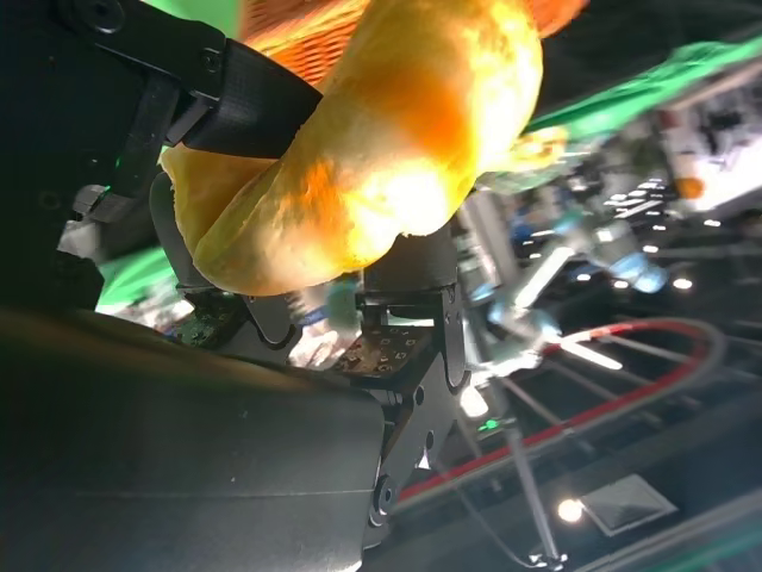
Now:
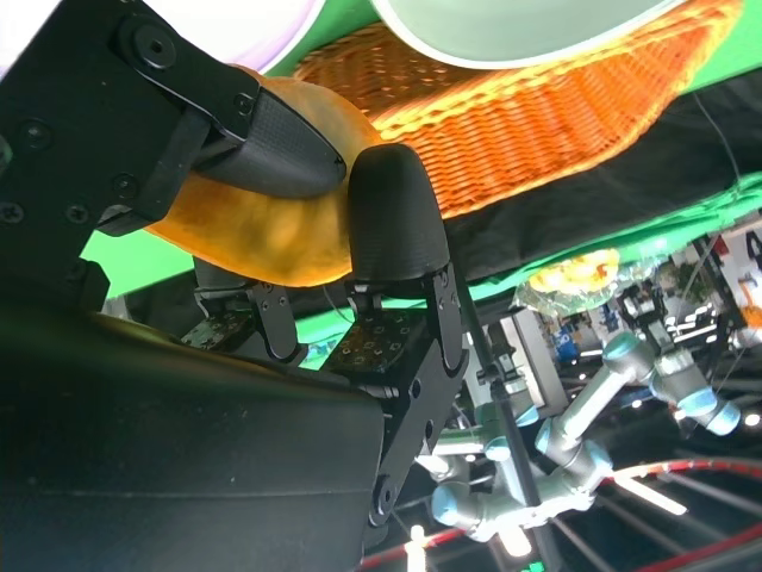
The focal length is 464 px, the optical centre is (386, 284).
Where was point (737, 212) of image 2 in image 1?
[679, 83]
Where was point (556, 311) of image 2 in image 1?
[509, 190]
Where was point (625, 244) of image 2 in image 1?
[571, 121]
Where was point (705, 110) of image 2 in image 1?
out of view
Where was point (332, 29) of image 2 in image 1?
out of view
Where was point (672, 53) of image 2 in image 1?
out of view
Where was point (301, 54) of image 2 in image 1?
out of view
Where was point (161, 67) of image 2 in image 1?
on the gripper
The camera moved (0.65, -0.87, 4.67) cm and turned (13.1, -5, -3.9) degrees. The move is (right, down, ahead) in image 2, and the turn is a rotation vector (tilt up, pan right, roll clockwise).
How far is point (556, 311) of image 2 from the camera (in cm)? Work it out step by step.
Same point in image 1: (509, 190)
Lens distortion: small
Corrected for the turn = (509, 190) rotated by (-13.1, 5, 3.9) degrees = (554, 306)
Disparity in y = 306 − 311 = -5 px, too small to triangulate
Estimated depth ≈ 96.6 cm
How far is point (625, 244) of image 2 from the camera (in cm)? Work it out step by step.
Same point in image 1: (571, 121)
Lens distortion: small
Corrected for the turn = (571, 121) rotated by (-13.1, 5, 3.9) degrees = (616, 243)
Disparity in x = 616 − 625 = -9 px, too small to triangulate
Estimated depth ≈ 82.7 cm
